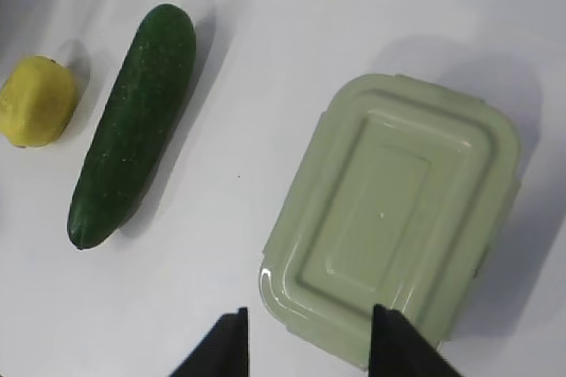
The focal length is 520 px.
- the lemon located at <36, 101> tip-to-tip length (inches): 2.5
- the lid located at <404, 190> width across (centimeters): 10.2
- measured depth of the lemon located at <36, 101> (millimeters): 367
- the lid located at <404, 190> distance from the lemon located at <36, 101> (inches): 10.8
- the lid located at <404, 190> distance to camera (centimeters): 25.2
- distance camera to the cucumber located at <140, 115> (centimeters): 34.2
